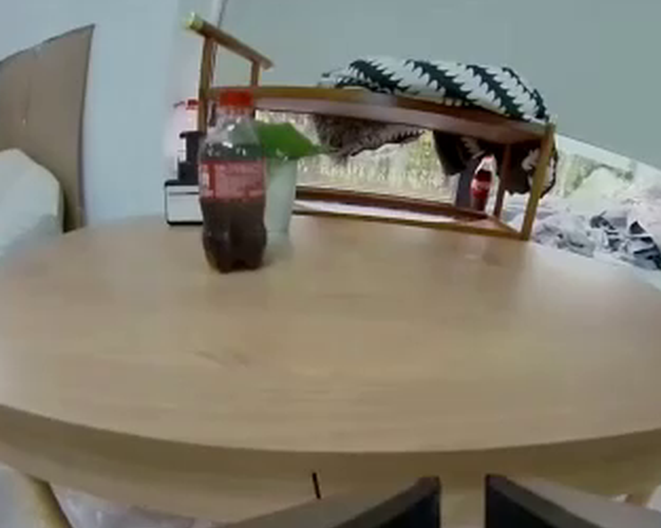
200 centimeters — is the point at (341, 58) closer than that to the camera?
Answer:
Yep
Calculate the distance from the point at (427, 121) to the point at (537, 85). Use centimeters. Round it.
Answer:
54 centimeters
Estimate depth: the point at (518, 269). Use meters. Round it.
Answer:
0.38 meters
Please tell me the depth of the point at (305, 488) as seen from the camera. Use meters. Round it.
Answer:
0.14 meters
